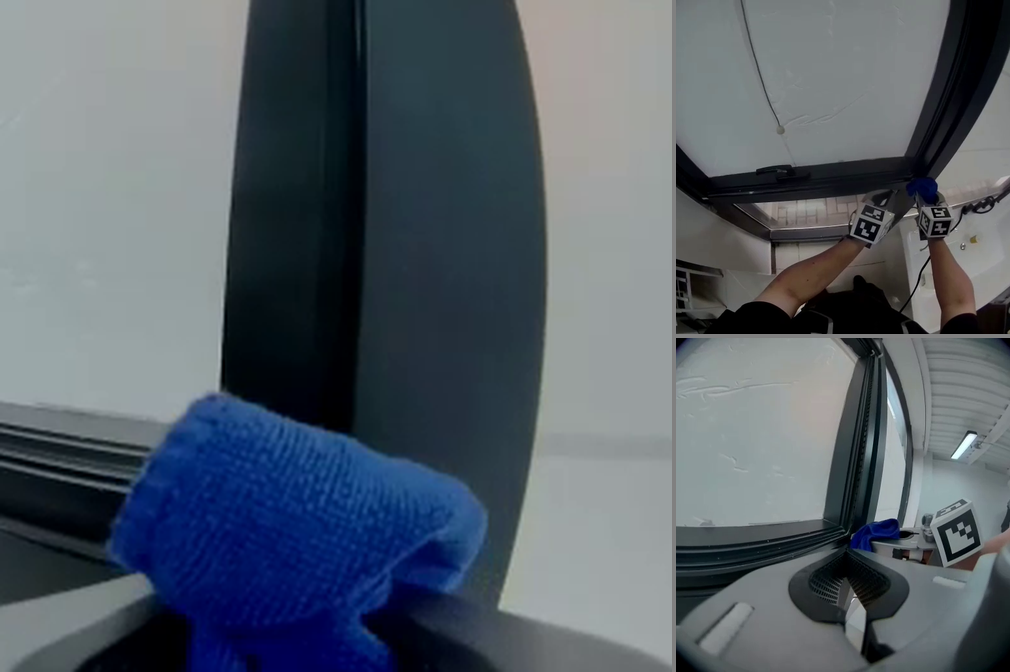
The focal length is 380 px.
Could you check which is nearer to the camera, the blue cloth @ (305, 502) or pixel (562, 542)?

the blue cloth @ (305, 502)

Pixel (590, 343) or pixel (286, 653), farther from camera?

pixel (590, 343)

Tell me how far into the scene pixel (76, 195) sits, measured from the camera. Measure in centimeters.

21.7 centimeters

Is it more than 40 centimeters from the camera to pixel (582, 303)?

no

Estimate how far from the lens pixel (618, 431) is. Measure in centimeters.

21.7 centimeters

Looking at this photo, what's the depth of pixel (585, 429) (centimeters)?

21.7 centimeters

